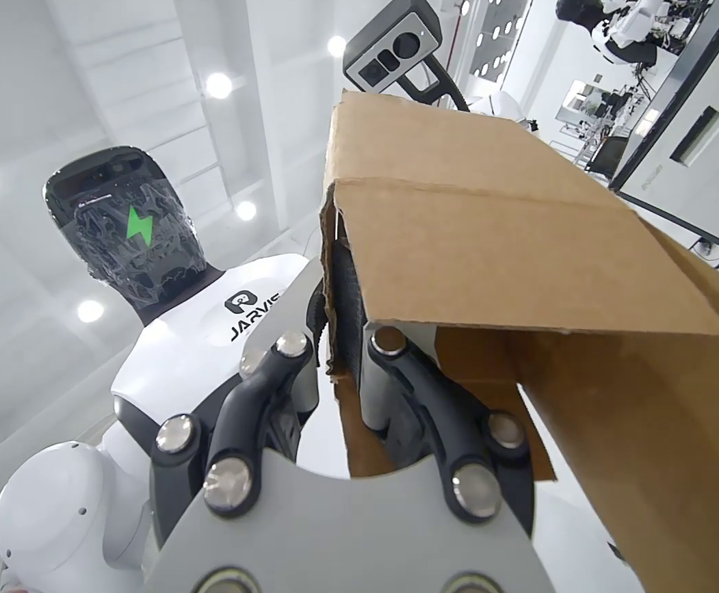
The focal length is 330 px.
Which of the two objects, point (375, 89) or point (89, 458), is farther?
point (89, 458)

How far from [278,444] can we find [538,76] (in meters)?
6.705

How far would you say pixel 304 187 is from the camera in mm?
4502

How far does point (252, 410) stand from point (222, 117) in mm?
3998

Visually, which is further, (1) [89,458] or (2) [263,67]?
(2) [263,67]

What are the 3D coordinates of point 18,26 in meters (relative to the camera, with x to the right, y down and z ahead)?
(-2.260, -1.757, 1.779)

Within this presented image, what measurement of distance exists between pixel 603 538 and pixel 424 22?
49.8cm

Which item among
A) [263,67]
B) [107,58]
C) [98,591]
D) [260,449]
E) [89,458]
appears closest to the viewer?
[260,449]

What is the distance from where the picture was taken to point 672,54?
49.80 inches

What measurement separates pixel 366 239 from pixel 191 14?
384.9cm

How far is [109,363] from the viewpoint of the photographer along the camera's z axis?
3478mm

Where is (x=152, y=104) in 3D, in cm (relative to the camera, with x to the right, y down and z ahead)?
(-181.9, -165.2, 264.3)

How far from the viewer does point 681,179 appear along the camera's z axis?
614mm

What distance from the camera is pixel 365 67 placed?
0.211m

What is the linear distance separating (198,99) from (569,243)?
373.7 centimetres

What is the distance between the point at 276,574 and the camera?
5.0cm

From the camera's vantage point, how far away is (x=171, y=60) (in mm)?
2570

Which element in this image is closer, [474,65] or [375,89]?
[375,89]

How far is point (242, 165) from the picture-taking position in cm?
372.1

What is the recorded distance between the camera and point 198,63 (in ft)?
9.286

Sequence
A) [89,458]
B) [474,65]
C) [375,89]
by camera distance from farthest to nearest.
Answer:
[474,65]
[89,458]
[375,89]

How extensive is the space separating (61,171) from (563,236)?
0.539m

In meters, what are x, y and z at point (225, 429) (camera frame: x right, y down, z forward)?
(-0.027, 0.027, 0.068)
